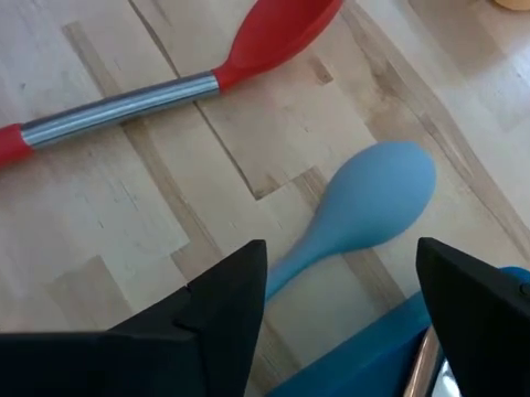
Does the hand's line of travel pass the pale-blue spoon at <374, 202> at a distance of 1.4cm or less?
Nope
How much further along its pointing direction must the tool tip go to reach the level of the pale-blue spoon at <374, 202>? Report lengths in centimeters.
That'd be 10.6cm.
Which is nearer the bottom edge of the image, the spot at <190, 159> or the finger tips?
The finger tips are closer to the bottom edge than the spot at <190, 159>.
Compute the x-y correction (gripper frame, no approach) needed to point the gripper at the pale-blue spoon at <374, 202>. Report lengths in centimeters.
Go 2.5cm right and 2.3cm down.
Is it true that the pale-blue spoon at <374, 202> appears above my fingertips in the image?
Yep.
